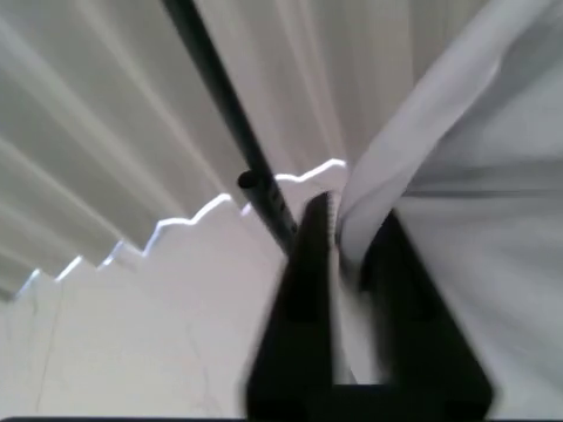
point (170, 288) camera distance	1275 millimetres
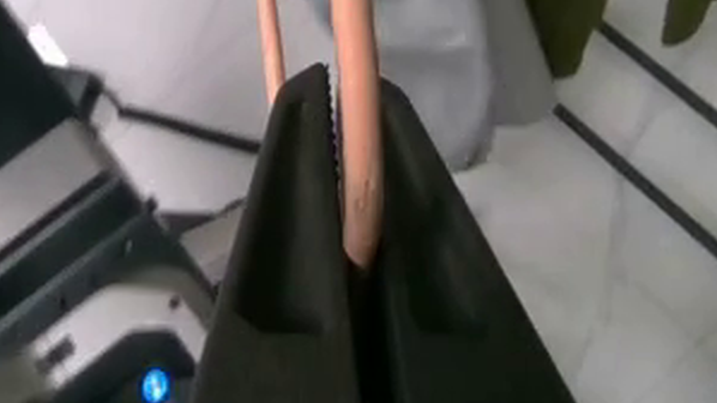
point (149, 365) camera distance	466 millimetres
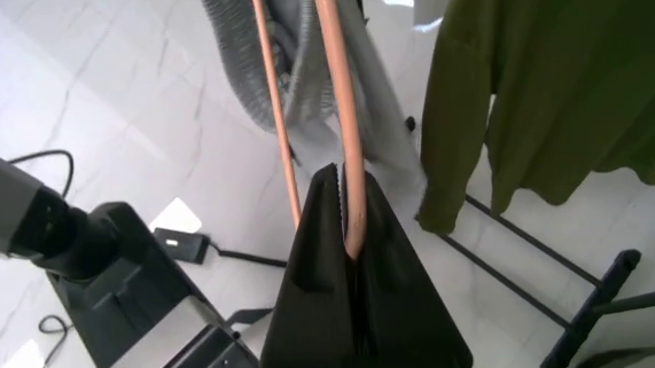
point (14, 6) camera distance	2066 millimetres
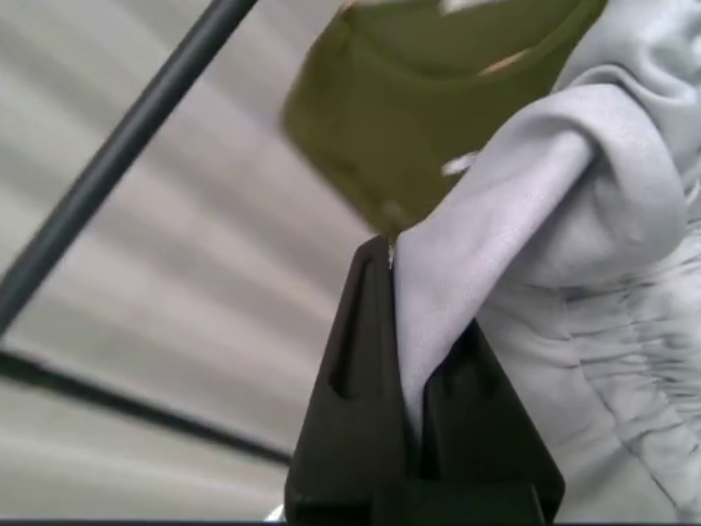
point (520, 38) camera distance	425 millimetres
